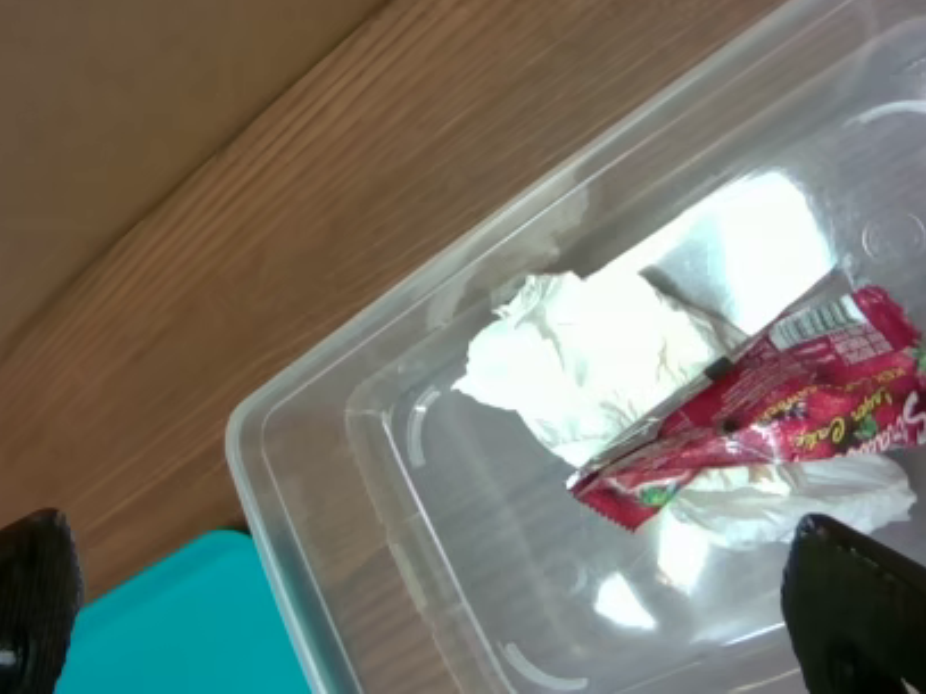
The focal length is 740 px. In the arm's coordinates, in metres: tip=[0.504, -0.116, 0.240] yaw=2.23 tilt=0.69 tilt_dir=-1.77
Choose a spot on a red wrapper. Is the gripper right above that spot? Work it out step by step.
Red wrapper: pixel (836, 387)
Where the gripper would land: (680, 416)
Gap right in the image ≈ 0.049 m
Gap up in the image ≈ 0.010 m
Image right, in the arm's axes = (cos(yaw), sin(yaw)) = (cos(2.23), sin(2.23)) = (-0.612, 0.790)
Image up, in the arm's axes = (-sin(yaw), cos(yaw)) = (-0.790, -0.612)
Move = gap right * image right + gap up * image up = 0.049 * (-0.612, 0.790) + 0.010 * (-0.790, -0.612) = (-0.038, 0.033) m
New position = tip + move = (0.504, -0.116) + (-0.038, 0.033) = (0.466, -0.083) m
Distance to move = sqrt((-0.038)^2 + 0.033^2) = 0.050 m
Lined up (within 0.02 m)? 0.050 >= 0.02, so no
